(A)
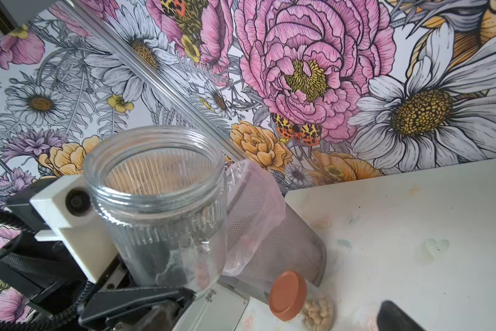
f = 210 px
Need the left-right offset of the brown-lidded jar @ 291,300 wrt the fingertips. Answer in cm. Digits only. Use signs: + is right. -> +2.9
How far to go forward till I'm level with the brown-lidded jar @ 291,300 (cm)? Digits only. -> 18.9
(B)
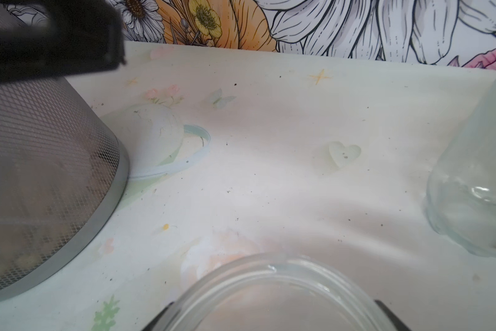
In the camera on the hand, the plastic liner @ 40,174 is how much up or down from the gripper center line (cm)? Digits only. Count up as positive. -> +2.5
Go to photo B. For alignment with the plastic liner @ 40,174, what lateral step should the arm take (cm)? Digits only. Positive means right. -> -19.1
